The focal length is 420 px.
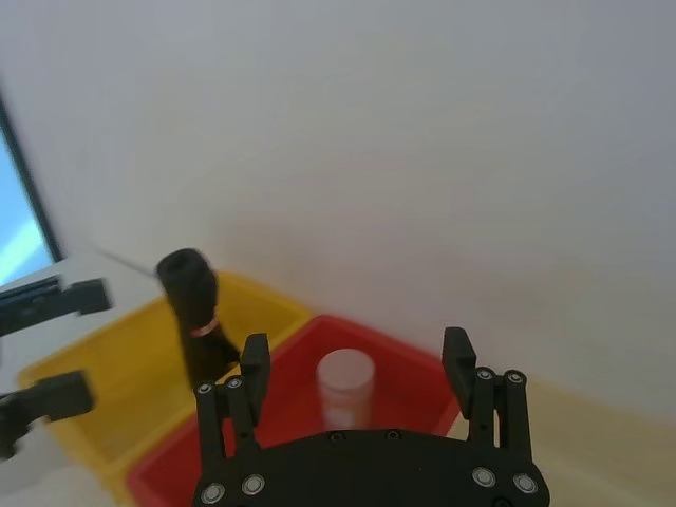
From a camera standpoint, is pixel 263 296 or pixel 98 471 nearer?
pixel 98 471

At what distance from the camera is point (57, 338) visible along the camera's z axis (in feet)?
1.774

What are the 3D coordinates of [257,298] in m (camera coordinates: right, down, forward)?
(-0.100, 0.054, 0.501)

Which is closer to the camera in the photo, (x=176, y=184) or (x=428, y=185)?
(x=428, y=185)

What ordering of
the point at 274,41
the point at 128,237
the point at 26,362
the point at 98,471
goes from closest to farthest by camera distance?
the point at 98,471
the point at 274,41
the point at 26,362
the point at 128,237

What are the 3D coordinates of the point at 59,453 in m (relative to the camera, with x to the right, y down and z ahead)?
(-0.269, 0.192, 0.394)

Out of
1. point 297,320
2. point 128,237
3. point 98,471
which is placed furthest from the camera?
point 128,237

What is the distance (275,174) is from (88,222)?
1.564ft

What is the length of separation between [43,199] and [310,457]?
890 mm

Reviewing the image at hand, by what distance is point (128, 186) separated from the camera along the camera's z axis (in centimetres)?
60.3

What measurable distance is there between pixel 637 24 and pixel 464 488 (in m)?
0.261

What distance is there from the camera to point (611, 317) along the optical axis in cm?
30.6

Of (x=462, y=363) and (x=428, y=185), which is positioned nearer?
(x=462, y=363)

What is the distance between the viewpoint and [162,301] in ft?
1.616

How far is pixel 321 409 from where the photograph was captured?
1.270 ft

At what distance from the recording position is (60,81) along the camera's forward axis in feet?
1.912

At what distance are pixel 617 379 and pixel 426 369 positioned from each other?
6.04 inches

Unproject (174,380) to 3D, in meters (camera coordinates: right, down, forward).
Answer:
(-0.187, 0.145, 0.469)

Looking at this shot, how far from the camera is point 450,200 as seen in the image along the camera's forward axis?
1.114ft

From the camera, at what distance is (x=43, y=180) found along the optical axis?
2.472ft

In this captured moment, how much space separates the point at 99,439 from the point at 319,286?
268 millimetres

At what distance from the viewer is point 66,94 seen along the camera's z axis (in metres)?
0.587

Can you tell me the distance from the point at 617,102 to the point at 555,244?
0.104 m
